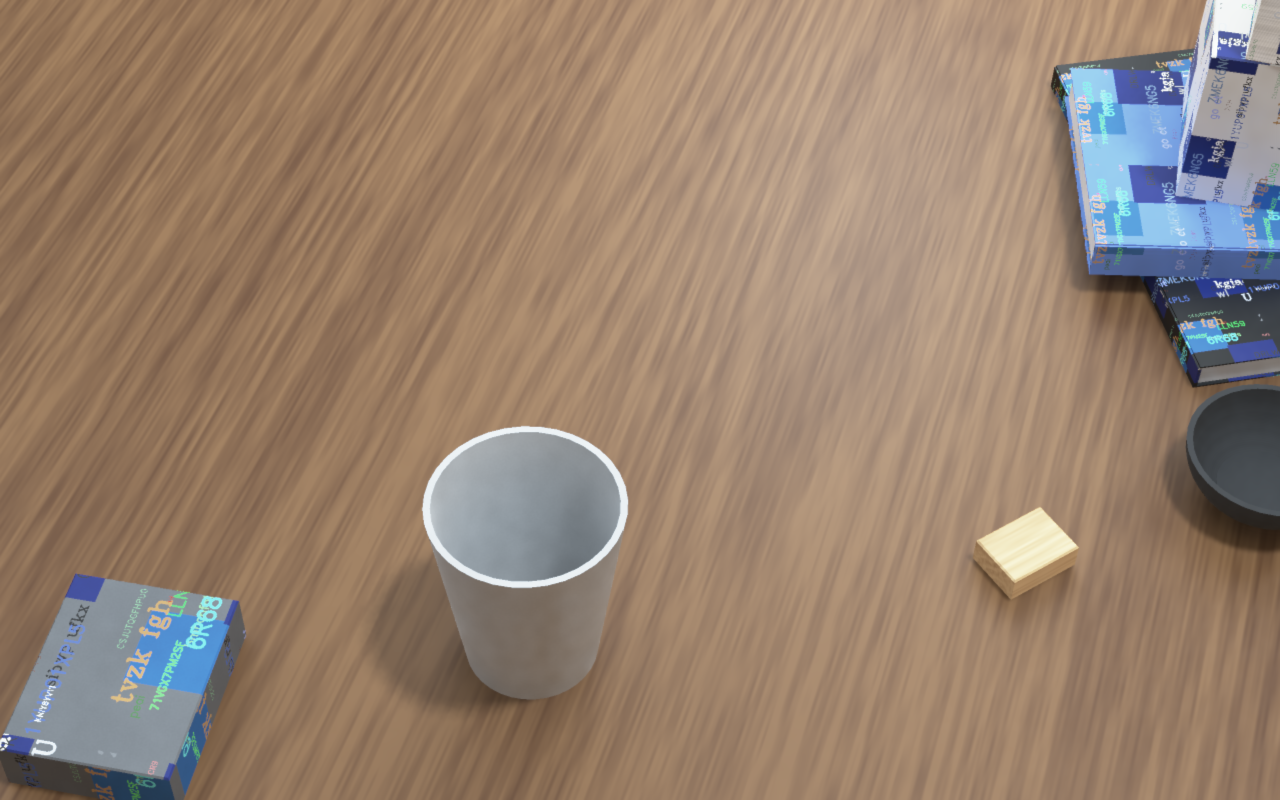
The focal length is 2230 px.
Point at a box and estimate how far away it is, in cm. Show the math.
Pixel: (123, 691)
Edges: (37, 659), (211, 725)
Apparent span = sqrt((211 - 37)^2 + (725 - 659)^2) = 186 px
Real span: about 8.2 cm
Depth = focal length * real span / apparent span = 2230 * 8.2 / 186 = 98.3 cm
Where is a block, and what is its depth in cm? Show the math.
Pixel: (1025, 553)
Edges: (987, 573), (1062, 532)
Apparent span = sqrt((1062 - 987)^2 + (573 - 532)^2) = 85 px
Real span: about 4.1 cm
Depth = focal length * real span / apparent span = 2230 * 4.1 / 85 = 107.6 cm
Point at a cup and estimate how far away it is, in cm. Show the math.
Pixel: (527, 534)
Edges: (500, 430), (580, 680)
Apparent span = sqrt((580 - 500)^2 + (680 - 430)^2) = 262 px
Real span: about 12.0 cm
Depth = focal length * real span / apparent span = 2230 * 12.0 / 262 = 102.1 cm
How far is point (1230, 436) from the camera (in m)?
1.09
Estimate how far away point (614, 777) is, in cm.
97.4
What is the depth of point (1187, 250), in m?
1.14
